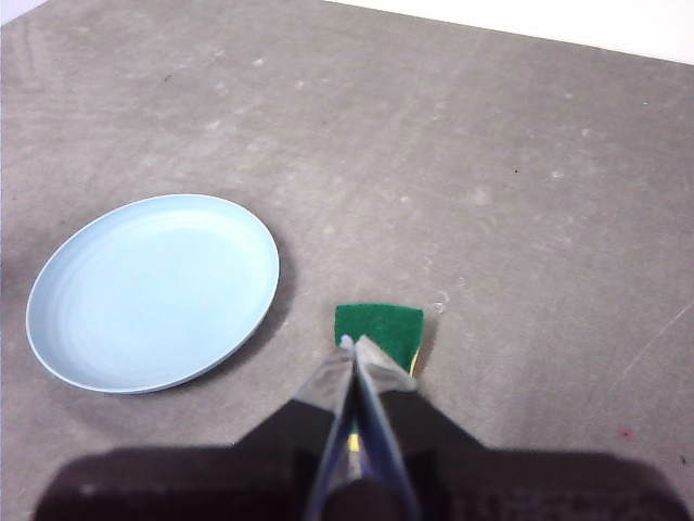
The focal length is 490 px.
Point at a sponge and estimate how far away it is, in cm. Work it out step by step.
Position in the image: (394, 326)
Edge pixels: (335, 319), (419, 342)
Size in pixels = √((419 − 335)² + (342 − 319)²) = 87 px
Physical size ≈ 6.6 cm
Depth = focal length × physical size ÷ size in pixels = 490 × 6.6 ÷ 87 = 37.2 cm
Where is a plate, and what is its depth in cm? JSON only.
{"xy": [157, 290], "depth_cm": 42.5}
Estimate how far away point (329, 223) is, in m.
0.48
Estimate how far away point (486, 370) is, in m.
0.37
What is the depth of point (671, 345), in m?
0.38
